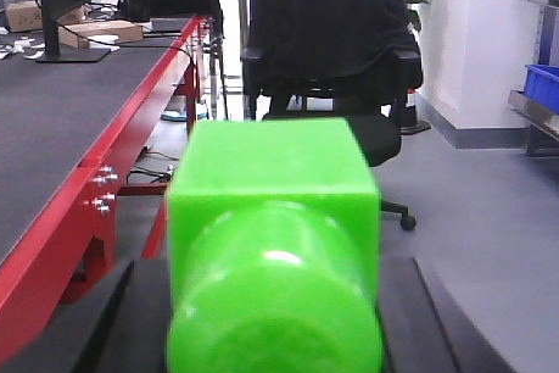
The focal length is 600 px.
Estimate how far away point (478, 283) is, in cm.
201.2
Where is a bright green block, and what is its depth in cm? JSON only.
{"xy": [274, 341], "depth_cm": 7.6}
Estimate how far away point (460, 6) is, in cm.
307.6
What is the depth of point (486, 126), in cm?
314.2
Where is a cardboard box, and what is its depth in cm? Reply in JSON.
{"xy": [128, 31], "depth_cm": 203.3}
